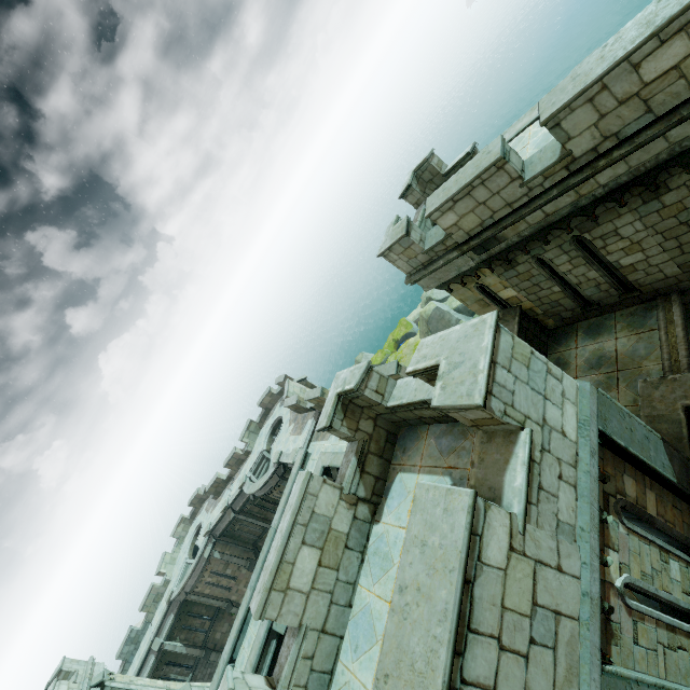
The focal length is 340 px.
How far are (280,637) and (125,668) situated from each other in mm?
27257

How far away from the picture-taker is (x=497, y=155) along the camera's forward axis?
6965 mm

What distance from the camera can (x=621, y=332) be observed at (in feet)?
30.3

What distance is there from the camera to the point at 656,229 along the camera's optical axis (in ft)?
24.3

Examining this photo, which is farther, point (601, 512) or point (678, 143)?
point (678, 143)

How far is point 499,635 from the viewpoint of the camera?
3064 mm

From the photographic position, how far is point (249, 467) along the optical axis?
31109 millimetres

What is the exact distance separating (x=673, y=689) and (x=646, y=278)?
8071mm

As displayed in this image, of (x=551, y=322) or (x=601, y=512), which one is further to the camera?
(x=551, y=322)

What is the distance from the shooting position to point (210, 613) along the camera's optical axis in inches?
1275

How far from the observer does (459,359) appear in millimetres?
4195

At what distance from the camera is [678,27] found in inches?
188

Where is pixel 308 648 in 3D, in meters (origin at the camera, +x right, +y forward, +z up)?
(-0.56, 5.37, -4.72)

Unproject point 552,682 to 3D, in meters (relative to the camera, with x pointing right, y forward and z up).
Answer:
(1.94, 3.22, -3.16)

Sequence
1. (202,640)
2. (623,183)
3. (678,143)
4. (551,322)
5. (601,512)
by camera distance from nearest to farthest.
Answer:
(601,512)
(678,143)
(623,183)
(551,322)
(202,640)

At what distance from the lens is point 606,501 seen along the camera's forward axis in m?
4.78

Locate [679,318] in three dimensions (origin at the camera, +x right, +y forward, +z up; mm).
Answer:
(7937, 8180, 626)

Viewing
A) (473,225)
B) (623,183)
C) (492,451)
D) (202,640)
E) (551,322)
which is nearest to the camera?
(492,451)

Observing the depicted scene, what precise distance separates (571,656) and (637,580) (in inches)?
79.8

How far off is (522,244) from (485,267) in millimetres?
1204

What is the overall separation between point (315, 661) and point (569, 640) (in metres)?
3.86

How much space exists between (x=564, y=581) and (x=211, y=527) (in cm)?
3403

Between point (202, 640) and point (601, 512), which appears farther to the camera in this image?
point (202, 640)
